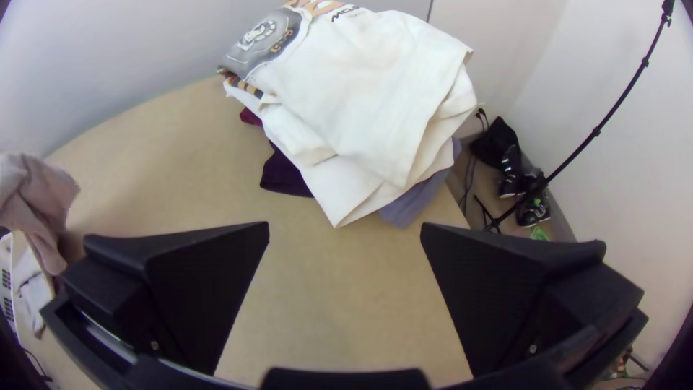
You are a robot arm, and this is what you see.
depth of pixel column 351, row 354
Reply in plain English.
From the viewpoint of this photo, pixel column 351, row 354 is 21.9 centimetres away.
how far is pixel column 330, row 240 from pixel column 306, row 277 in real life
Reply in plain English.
The segment joining pixel column 306, row 277 and pixel column 330, row 240 has a length of 5.5 centimetres.
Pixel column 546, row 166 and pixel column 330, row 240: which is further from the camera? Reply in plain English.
Between pixel column 546, row 166 and pixel column 330, row 240, the greater distance from the camera belongs to pixel column 546, row 166.
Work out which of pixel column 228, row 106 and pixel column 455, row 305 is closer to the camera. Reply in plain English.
Of pixel column 455, row 305 and pixel column 228, row 106, the one nearer the lens is pixel column 455, row 305.
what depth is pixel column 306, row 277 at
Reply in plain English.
From the viewpoint of this photo, pixel column 306, row 277 is 26.8 centimetres away.
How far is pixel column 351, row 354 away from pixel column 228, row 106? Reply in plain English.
In the real scene, pixel column 351, row 354 and pixel column 228, row 106 are separated by 44.1 centimetres, point to point.
